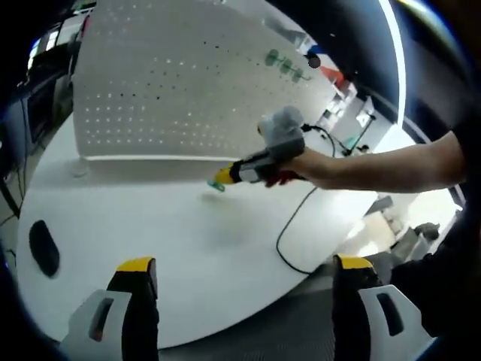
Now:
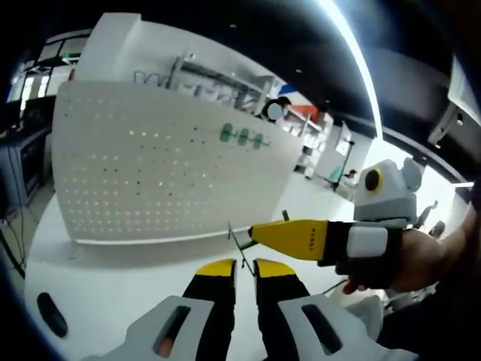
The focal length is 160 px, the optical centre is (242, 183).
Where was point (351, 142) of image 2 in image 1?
[372, 116]
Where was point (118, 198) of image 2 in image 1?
[146, 103]
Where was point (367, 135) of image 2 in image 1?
[388, 118]
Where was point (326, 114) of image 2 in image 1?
[351, 84]
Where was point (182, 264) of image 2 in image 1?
[202, 182]
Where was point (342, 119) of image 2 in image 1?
[366, 94]
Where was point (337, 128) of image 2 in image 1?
[360, 101]
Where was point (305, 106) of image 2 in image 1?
[332, 70]
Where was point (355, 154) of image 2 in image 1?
[372, 131]
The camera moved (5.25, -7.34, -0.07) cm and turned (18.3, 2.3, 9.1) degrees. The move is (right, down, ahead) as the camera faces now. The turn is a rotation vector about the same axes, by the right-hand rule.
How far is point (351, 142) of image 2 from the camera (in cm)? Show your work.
In image 1: (372, 116)
Lens distortion: too large to triangulate
Depth ~ 180.0 cm
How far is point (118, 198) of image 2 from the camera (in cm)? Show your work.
In image 1: (146, 103)
Lens distortion: too large to triangulate
Depth ~ 26.4 cm
